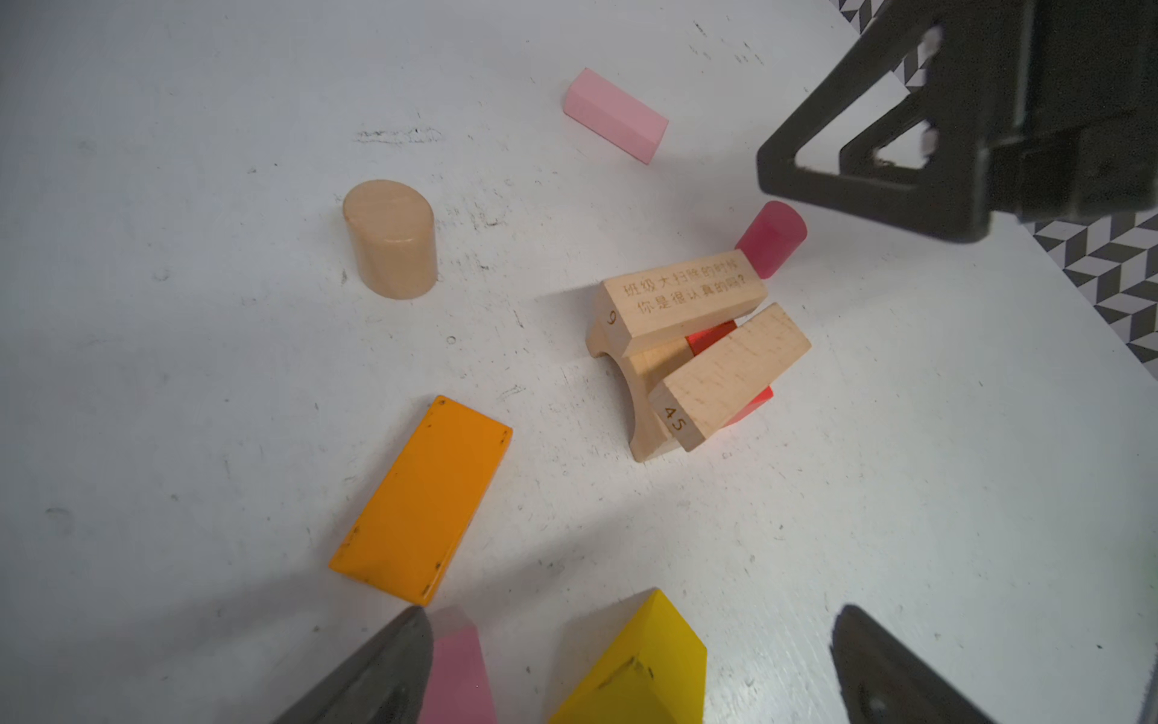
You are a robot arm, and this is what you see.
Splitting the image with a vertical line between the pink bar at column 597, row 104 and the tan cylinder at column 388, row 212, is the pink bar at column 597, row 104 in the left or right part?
Right
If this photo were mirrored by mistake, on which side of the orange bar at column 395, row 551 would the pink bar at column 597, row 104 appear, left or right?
Left
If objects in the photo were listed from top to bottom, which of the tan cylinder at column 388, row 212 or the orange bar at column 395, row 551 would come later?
The orange bar
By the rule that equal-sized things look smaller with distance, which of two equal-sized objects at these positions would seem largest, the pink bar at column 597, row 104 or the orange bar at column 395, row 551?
The orange bar
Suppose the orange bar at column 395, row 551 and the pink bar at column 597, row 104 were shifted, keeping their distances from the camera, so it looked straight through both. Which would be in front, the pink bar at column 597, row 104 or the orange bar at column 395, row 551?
The orange bar
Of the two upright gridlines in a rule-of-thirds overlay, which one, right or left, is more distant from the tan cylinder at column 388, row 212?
Right
